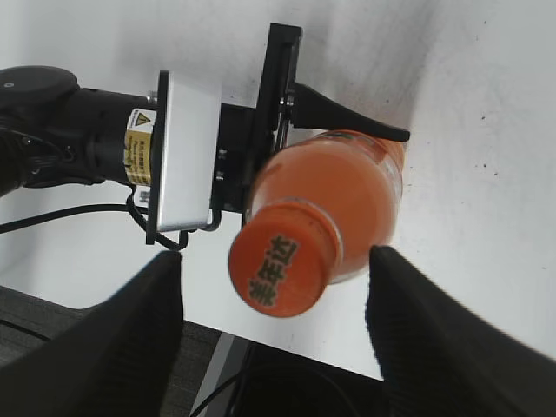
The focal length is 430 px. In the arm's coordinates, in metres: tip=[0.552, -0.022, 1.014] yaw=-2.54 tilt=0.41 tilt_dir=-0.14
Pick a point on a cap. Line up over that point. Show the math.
Cap: at (280, 270)
Going straight down, the gripper lands at: (276, 282)
Error right in the image ≈ 0.002 m
Error up in the image ≈ 0.005 m
Image right, in the arm's axes = (cos(yaw), sin(yaw)) = (cos(-2.54), sin(-2.54)) = (-0.824, -0.566)
Image up, in the arm's axes = (-sin(yaw), cos(yaw)) = (0.566, -0.824)
Move = error right × image right + error up × image up = 0.002 × (-0.824, -0.566) + 0.005 × (0.566, -0.824) = (0.001, -0.005) m
Target = tip + move = (0.552, -0.022) + (0.001, -0.005) = (0.553, -0.027) m
Length of the move = √(0.001² + (-0.005)²) = 0.005 m
Lined up already (within 0.02 m)? 0.005 < 0.02, so yes
